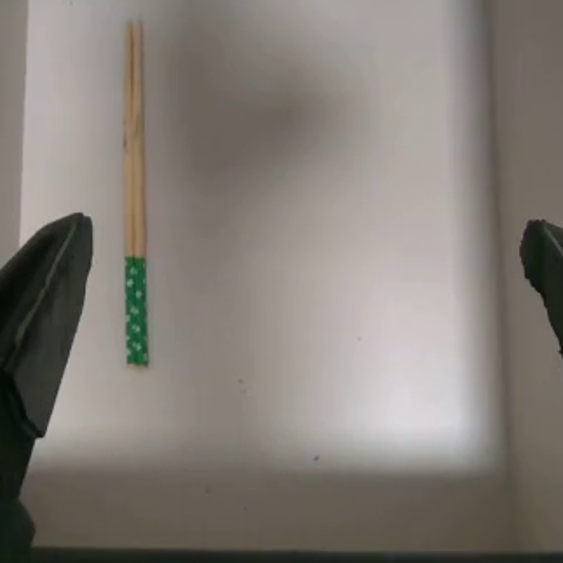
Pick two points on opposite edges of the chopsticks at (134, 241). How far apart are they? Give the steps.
Real size ≈ 25.1 cm
Edge pixels: (130, 23), (137, 366)
Size in the image = √((137 − 130)² + (366 − 23)²) = 343 px
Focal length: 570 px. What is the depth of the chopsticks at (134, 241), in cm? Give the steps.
Distance from the camera = focal length × real size / size in the image = 570 × 25.1 / 343 = 41.7 cm
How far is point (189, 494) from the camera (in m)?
0.375
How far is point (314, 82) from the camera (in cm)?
41.1
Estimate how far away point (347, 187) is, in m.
0.401
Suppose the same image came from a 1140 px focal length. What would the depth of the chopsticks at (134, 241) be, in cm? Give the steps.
Distance from the camera = focal length × real size / size in the image = 1140 × 25.1 / 343 = 83.4 cm
